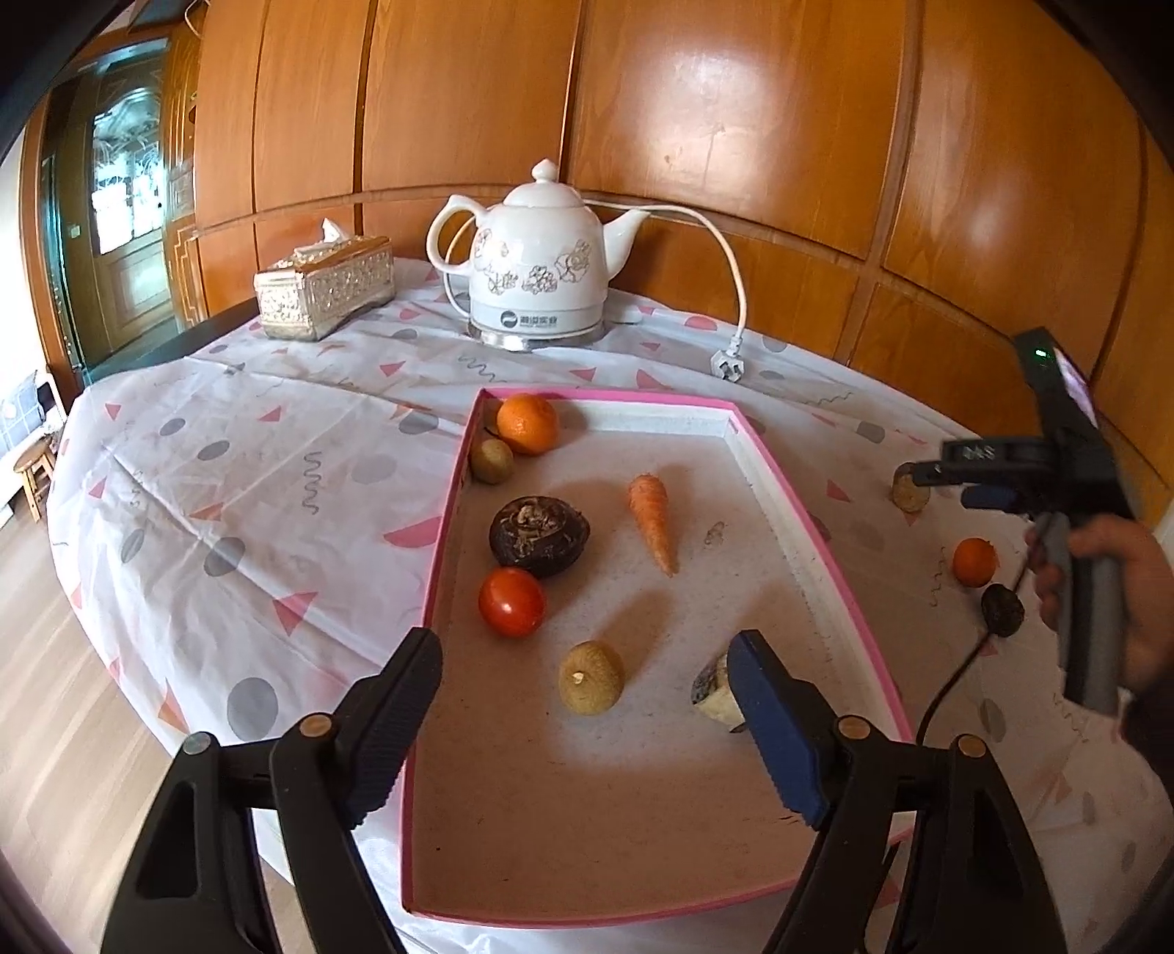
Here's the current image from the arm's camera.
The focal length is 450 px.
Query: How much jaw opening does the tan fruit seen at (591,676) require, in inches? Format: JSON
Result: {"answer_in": 1.0}
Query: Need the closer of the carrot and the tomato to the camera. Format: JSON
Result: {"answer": "tomato"}
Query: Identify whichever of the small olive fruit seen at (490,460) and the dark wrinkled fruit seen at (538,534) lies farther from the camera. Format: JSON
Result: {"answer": "small olive fruit"}
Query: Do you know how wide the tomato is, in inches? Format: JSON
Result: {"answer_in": 1.2}
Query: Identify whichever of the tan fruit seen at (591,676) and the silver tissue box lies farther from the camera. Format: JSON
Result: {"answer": "silver tissue box"}
